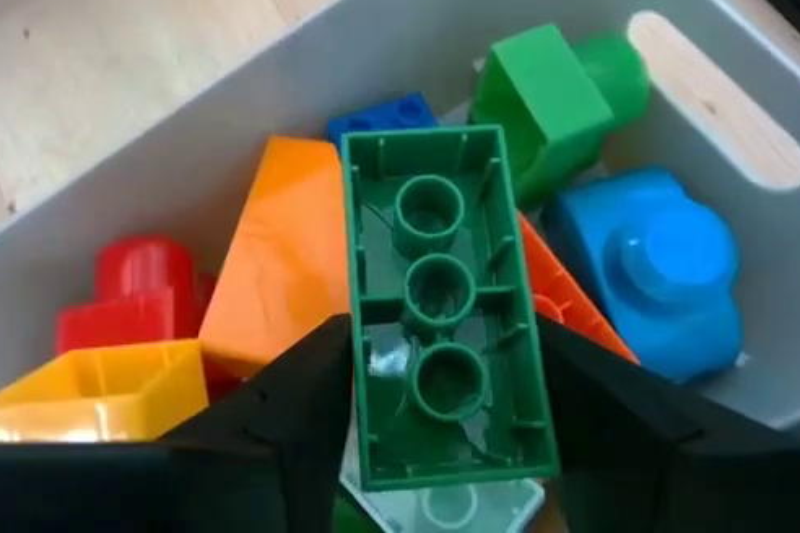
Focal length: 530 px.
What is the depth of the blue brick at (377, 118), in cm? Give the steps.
Real span ~ 3.0 cm
Endpoints: (328, 127), (427, 109)
Span in the image = sqrt((427 - 328)**2 + (127 - 109)**2) = 101 px
Distance from the camera = focal length * real span / span in the image = 530 * 3.0 / 101 = 15.7 cm
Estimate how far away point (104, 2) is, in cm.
23.7
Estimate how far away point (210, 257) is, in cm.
17.9
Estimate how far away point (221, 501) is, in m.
0.043
